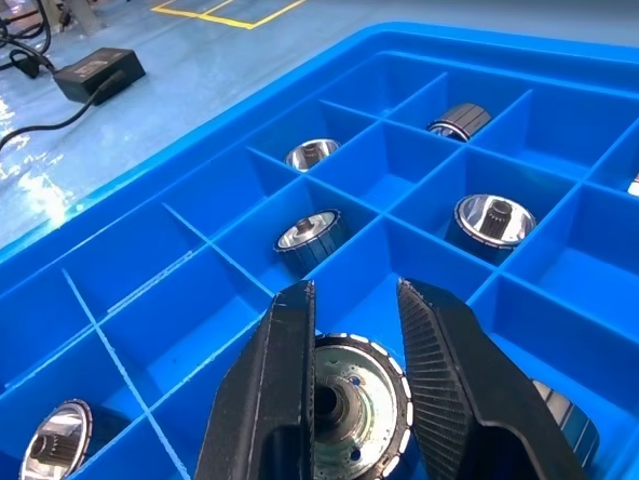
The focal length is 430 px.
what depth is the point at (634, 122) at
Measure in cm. 16.5
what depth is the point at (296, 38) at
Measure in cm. 45.1
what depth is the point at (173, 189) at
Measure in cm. 19.5
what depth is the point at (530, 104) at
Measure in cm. 19.8
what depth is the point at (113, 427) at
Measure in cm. 14.4
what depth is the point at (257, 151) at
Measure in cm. 20.8
